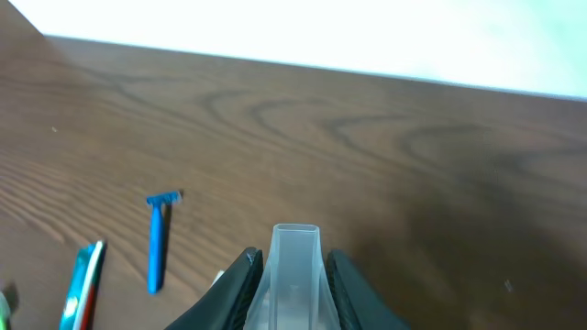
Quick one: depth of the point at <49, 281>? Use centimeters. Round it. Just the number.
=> 34
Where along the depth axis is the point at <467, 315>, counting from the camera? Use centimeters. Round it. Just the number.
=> 25
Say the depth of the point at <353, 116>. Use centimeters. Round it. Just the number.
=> 39
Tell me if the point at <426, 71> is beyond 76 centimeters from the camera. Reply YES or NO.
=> NO
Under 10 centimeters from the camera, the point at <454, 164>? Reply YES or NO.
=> NO
